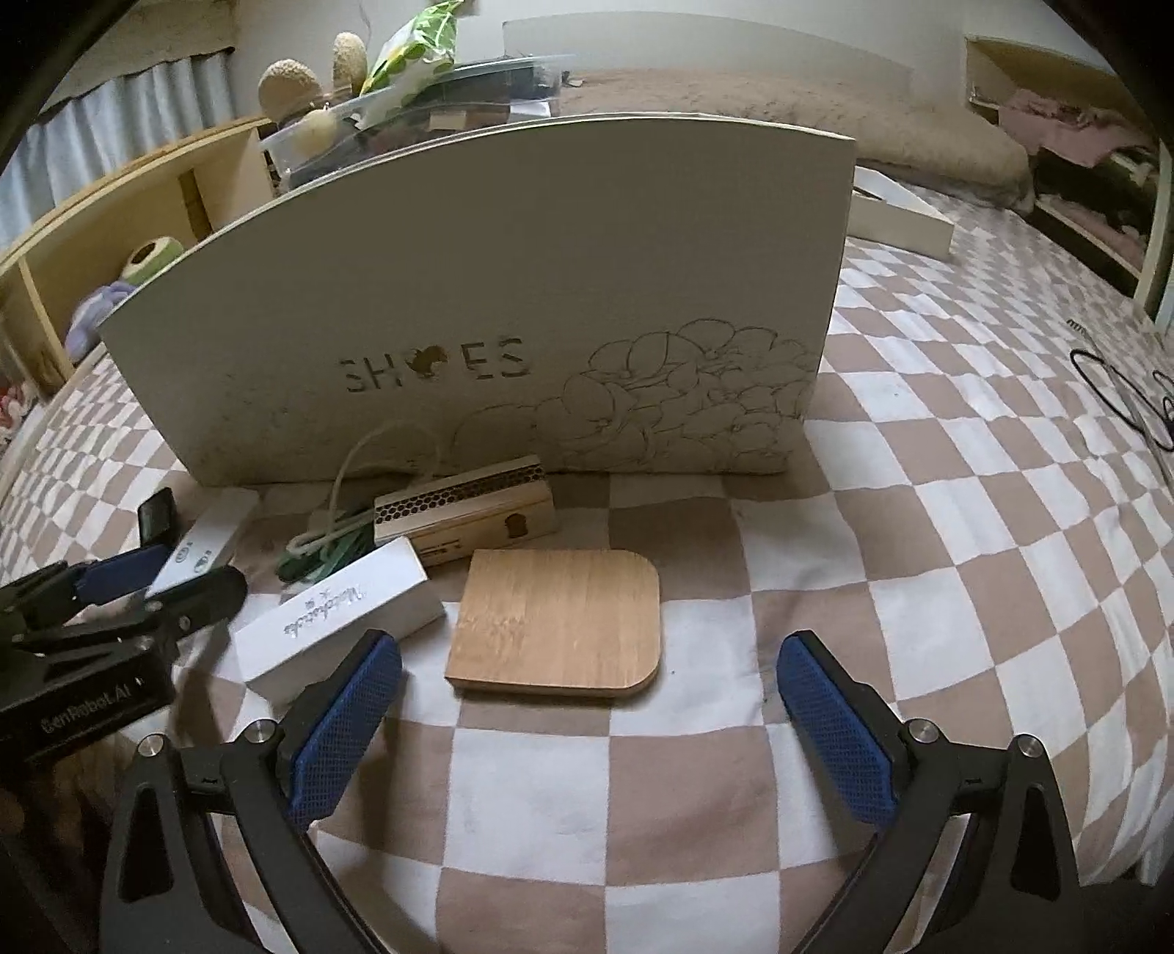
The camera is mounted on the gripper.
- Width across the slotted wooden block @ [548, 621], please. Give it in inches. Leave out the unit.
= 2.1
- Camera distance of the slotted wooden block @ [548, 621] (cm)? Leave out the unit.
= 11.5
